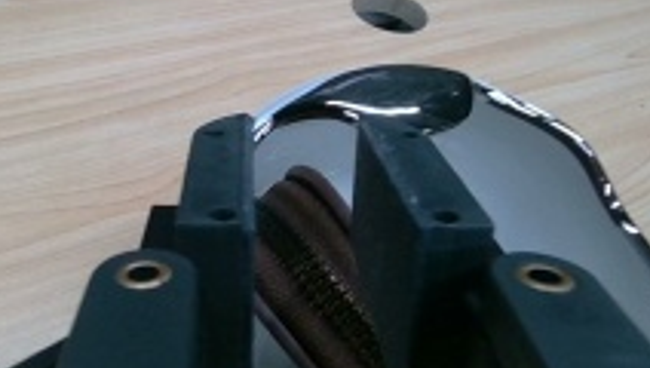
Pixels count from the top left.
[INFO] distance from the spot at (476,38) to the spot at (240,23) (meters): 0.150
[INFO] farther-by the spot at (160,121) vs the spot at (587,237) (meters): 0.112
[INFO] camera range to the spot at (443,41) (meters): 0.419
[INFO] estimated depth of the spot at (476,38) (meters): 0.428
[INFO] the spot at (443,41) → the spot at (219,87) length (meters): 0.153
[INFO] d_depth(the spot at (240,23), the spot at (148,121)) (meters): 0.073
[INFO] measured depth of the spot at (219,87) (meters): 0.342
